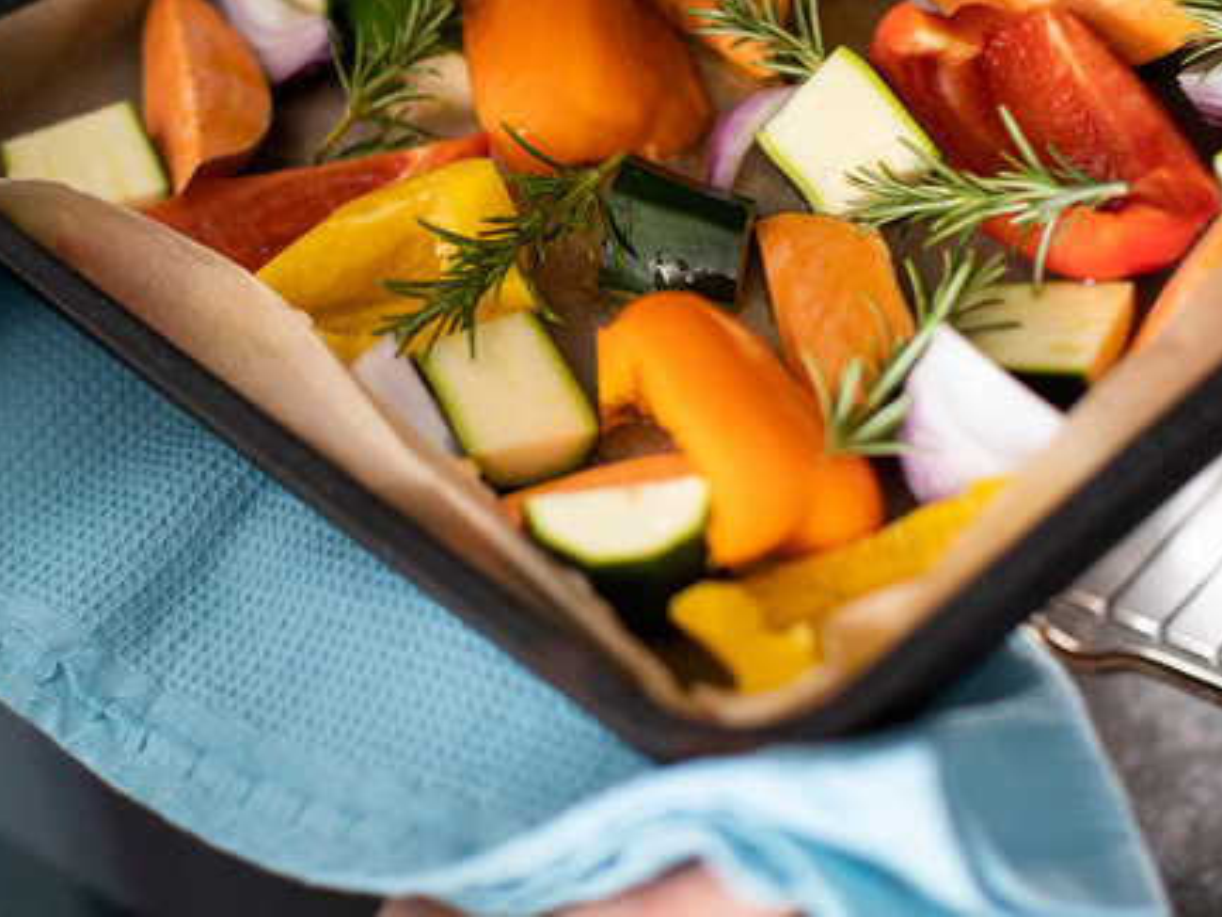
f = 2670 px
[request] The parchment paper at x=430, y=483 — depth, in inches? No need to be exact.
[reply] Roughly 29 in.
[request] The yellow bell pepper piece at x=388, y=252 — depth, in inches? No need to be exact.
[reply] Roughly 33 in.
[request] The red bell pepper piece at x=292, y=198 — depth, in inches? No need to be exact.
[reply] Roughly 34 in.
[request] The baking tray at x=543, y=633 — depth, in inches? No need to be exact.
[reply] Roughly 28 in.
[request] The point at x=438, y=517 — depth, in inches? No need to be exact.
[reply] Roughly 29 in.
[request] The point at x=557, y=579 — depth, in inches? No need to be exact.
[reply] Roughly 28 in.
